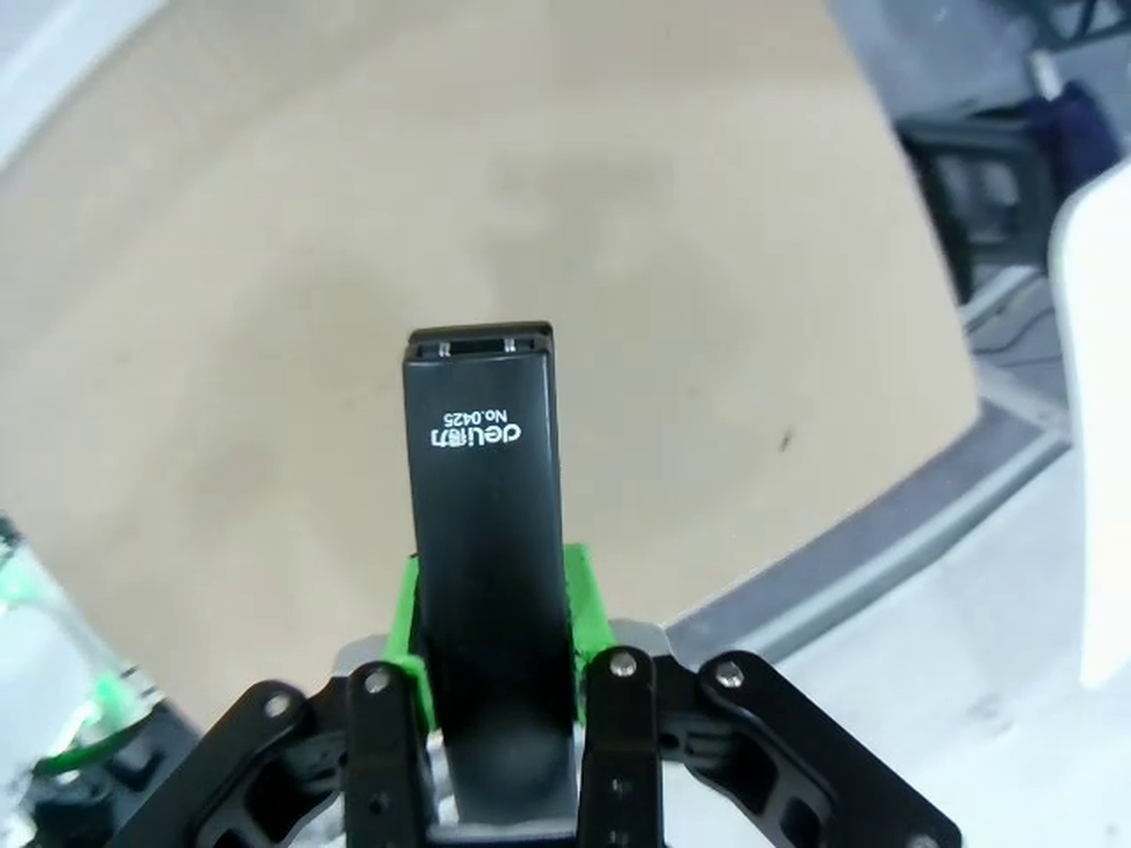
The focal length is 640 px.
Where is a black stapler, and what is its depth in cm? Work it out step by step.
Location: (486, 513)
Edges: (419, 579), (564, 570)
Size in pixels = √((564 − 419)² + (579 − 570)²) = 145 px
Physical size ≈ 2.7 cm
Depth = focal length × physical size ÷ size in pixels = 640 × 2.7 ÷ 145 = 11.9 cm
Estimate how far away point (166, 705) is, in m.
0.560
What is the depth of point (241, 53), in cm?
25.0
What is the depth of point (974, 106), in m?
1.154
